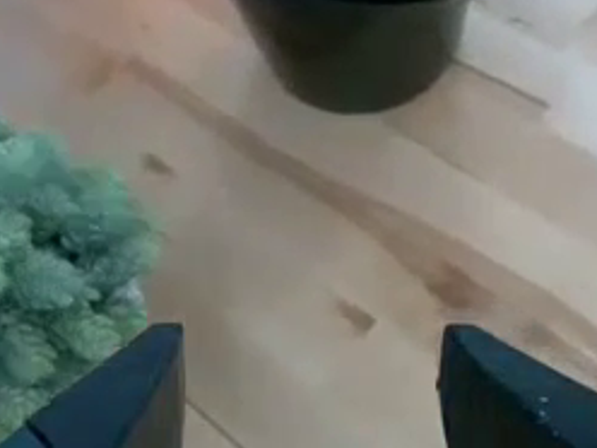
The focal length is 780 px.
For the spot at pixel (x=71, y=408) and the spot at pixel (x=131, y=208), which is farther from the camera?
The spot at pixel (x=131, y=208)
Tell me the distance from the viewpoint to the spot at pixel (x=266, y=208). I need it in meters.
0.411 m
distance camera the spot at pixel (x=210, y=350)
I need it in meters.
0.381 m
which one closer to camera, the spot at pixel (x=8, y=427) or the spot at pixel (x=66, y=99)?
The spot at pixel (x=8, y=427)
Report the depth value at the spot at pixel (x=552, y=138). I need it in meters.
0.399 m
